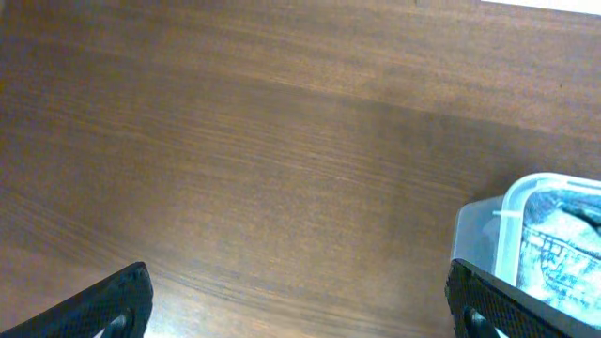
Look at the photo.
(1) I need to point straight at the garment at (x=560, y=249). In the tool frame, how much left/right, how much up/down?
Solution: right 18.5 cm, then down 7.3 cm
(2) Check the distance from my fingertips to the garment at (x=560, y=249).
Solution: 22.2 cm
